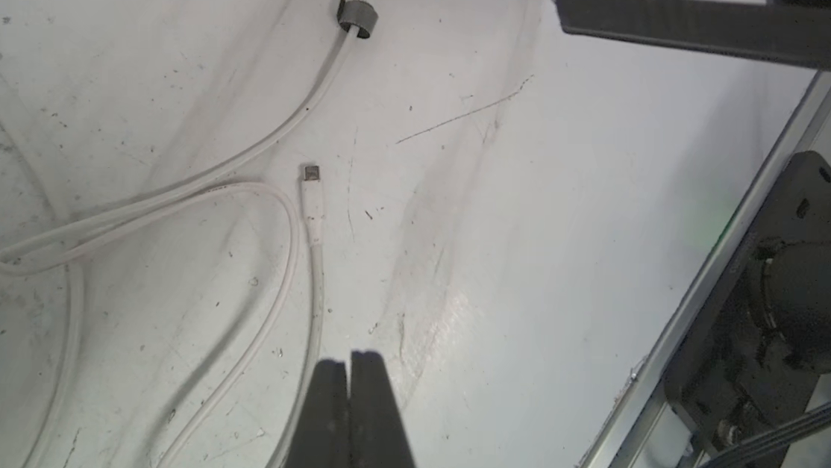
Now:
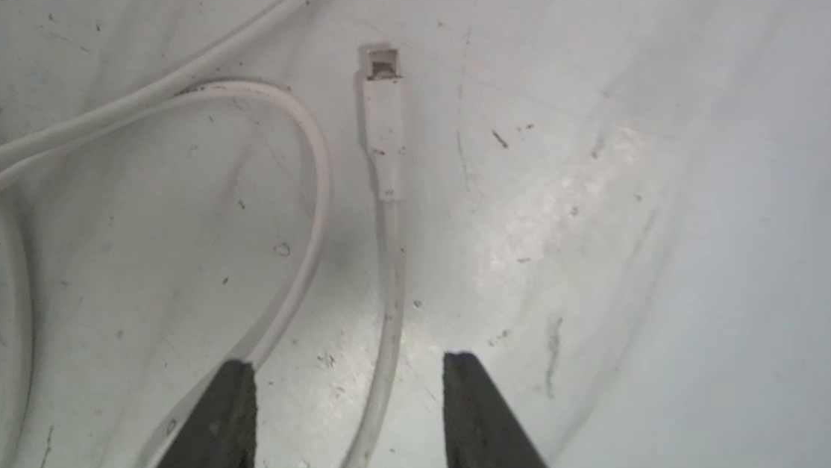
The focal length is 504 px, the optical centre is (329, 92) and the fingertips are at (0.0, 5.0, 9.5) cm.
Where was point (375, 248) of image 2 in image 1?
[307, 276]
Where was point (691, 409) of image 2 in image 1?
[469, 363]
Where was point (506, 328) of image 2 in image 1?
[377, 322]
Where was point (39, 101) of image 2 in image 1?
[106, 192]
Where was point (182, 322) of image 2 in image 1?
[186, 335]
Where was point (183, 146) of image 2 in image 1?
[197, 220]
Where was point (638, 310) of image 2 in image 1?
[439, 306]
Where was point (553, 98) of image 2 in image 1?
[391, 194]
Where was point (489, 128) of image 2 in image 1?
[363, 208]
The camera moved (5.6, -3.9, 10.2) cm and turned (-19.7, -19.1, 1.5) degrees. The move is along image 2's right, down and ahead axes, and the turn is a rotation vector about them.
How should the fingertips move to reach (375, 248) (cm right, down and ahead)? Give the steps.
In image 1: (307, 276)
Lens distortion: small
Without the rotation = (307, 276) rotated by (19.7, 19.1, -1.5) degrees = (479, 96)
Disparity in y = 96 − 248 = -152 px
Pixels from centre = 96 − 92 = 4 px
Depth = (focal length × move down − pixels from centre × move ahead) ÷ disparity = (504 × (-3.9) − 4 × 10.2) ÷ (-152) = (-1965.6 − 40.8) ÷ (-152) = -2006.4 ÷ (-152) = 13.2 cm
Right of the camera ≈ 1.2 cm
Down from the camera ≈ 3.8 cm
Offset = (right, down, depth) − fingertips = (1.2, 3.8, 13.2) − (0.0, 5.0, 9.5) = (1.2, -1.2, 3.7) cm
Between the fingers? no
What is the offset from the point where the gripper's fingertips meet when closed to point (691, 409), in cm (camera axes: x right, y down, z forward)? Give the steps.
In image 1: (469, 363)
Lens distortion: small
Without the rotation = (469, 363) rotated by (19.7, 19.1, -1.5) degrees = (652, 185)
Disparity in y = 185 − 409 = -224 px
Pixels from centre = 185 − 92 = 93 px
Depth = (focal length × move down − pixels from centre × move ahead) ÷ disparity = (504 × (-3.9) − 93 × 10.2) ÷ (-224) = (-1965.6 − 948.6) ÷ (-224) = -2914.2 ÷ (-224) = 13.0 cm
Right of the camera ≈ 9.3 cm
Down from the camera ≈ 7.7 cm
Offset = (right, down, depth) − fingertips = (9.3, 7.7, 13.0) − (0.0, 5.0, 9.5) = (9.3, 2.7, 3.5) cm
Between the fingers? no
